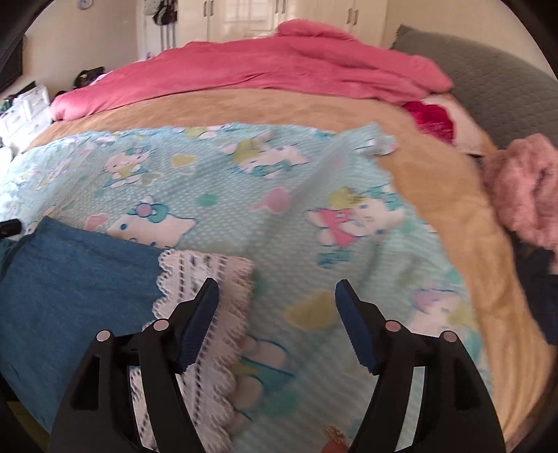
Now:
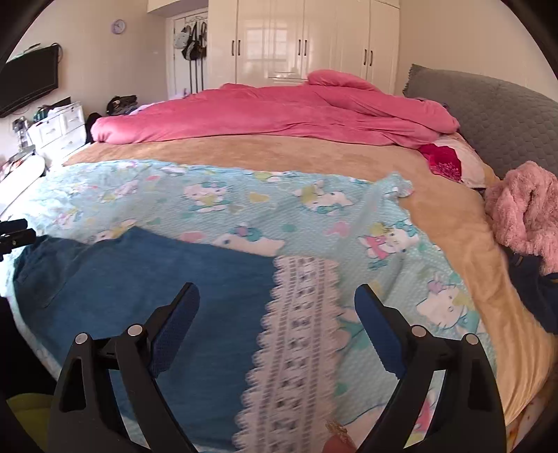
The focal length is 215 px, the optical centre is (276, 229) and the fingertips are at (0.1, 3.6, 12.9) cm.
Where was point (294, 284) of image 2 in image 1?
[182, 297]
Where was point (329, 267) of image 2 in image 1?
[234, 271]
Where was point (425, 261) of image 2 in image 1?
[411, 253]
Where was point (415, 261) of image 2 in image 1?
[395, 256]
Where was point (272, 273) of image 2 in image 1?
[156, 278]
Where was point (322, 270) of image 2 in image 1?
[224, 277]
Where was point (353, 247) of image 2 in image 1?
[297, 229]
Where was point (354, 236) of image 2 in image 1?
[300, 210]
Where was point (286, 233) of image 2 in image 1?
[201, 208]
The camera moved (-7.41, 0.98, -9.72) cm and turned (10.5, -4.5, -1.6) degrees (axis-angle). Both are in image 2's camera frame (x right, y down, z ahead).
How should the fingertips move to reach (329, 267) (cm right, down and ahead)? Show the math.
Match in image 1: (234, 271)
Lens distortion: small
Corrected for the turn = (234, 271) rotated by (-10.5, 4.5, 1.6) degrees = (248, 312)
Disparity in x = 248 − 329 = -81 px
Pixels from centre = 248 − 276 = -28 px
Depth = (focal length × move right − pixels from centre × move ahead) / disparity = (215 × (-7.41) − (-28) × (-9.72)) / (-81) = (-1593.15 − 272.16) / (-81) = -1865.31 / (-81) = 23.0 cm
Right of the camera ≈ 5.9 cm
Down from the camera ≈ 4.1 cm
Offset = (right, down, depth) − fingertips = (5.9, 4.1, 23.0) − (0.1, 3.6, 12.9) = (5.8, 0.5, 10.1) cm
Between the fingers? no
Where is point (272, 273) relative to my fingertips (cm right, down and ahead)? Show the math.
Match in image 1: (156, 278)
Lens distortion: too large to triangulate
Depth ≈ 23.2 cm
Right of the camera = (x − centre x) × depth / focal length = (272 − 276) × 23.2 / 215 = -0.4 cm
Down from the camera = (y − centre y) × depth / focal length = (273 − 229) × 23.2 / 215 = 4.7 cm
Offset = (right, down, depth) − fingertips = (-0.4, 4.7, 23.2) − (0.1, 3.6, 12.9) = (-0.5, 1.1, 10.3) cm
Between the fingers? no
